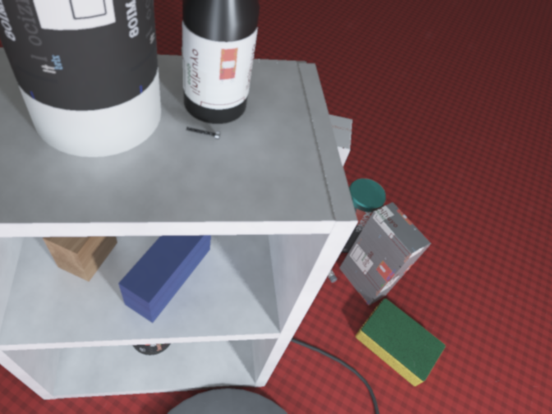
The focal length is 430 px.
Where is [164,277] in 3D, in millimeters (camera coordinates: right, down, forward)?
(-107, 67, 408)

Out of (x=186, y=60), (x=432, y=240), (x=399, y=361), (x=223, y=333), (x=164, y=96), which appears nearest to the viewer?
(x=186, y=60)

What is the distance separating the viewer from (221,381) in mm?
610

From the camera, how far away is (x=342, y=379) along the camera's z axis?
2.154 ft

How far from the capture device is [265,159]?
0.303m

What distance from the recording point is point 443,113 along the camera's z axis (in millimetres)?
1068

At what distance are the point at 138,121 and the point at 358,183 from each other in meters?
0.476

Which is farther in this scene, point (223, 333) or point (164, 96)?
point (223, 333)

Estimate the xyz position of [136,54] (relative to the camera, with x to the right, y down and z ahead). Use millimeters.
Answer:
(-79, -87, 242)

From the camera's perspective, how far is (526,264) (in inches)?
33.08

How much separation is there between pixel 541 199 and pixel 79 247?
0.928 meters

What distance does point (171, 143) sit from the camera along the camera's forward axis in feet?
0.977

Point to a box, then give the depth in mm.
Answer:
(383, 253), 647 mm

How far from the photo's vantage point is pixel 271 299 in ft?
1.540

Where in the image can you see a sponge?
(401,342)

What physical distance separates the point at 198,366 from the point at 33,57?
1.651 ft

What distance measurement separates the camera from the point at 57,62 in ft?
0.722

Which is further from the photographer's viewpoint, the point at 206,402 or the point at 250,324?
the point at 206,402

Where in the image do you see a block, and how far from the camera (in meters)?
(162, 273), 0.410 meters

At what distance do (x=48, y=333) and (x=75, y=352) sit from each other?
0.216m
